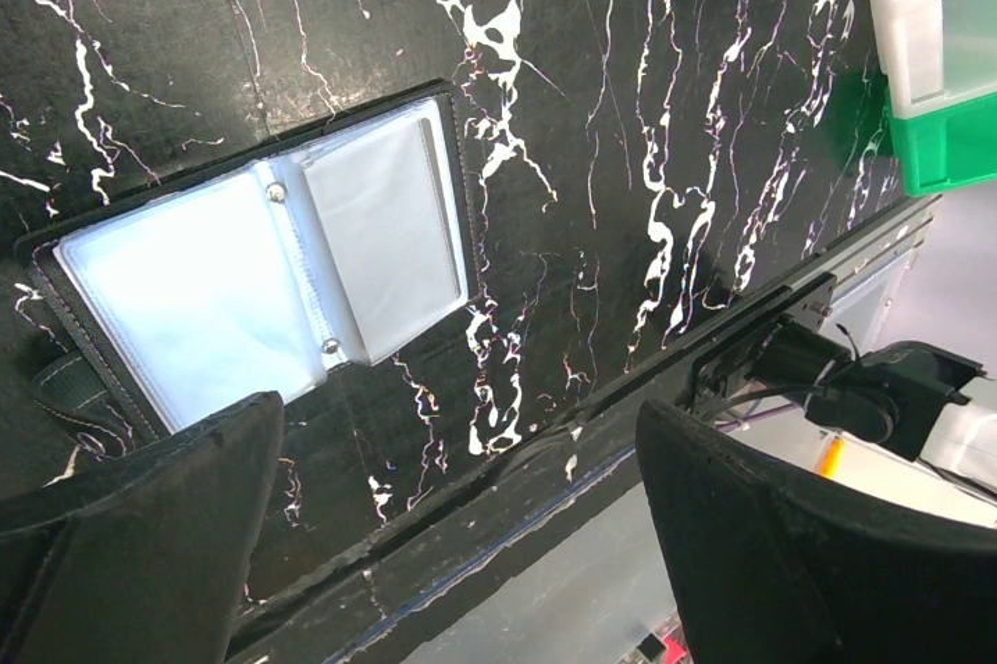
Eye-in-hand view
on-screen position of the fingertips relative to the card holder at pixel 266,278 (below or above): below
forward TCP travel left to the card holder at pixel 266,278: 7 cm
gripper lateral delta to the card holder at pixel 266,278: left by 7 cm
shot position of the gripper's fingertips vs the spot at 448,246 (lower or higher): lower
